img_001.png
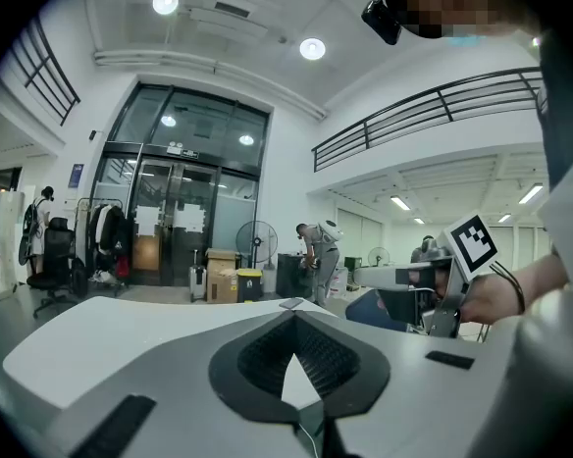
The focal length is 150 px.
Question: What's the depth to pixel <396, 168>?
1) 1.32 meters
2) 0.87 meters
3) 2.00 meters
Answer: 3

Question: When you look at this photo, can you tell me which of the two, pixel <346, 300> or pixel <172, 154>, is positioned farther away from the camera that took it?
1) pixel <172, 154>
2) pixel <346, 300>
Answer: 2

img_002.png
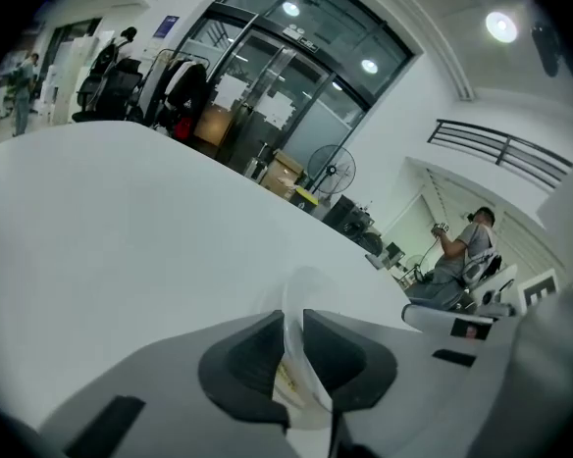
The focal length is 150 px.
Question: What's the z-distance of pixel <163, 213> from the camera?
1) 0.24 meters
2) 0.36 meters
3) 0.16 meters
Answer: 3

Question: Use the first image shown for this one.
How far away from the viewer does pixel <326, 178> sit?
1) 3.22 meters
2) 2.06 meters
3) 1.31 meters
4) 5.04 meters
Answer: 1

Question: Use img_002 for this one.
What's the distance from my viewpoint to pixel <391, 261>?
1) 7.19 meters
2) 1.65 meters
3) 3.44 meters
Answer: 3

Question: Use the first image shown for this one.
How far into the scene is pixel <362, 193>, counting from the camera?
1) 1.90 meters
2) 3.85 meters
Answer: 2

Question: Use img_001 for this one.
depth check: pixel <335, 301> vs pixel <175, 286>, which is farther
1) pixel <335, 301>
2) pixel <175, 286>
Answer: 1

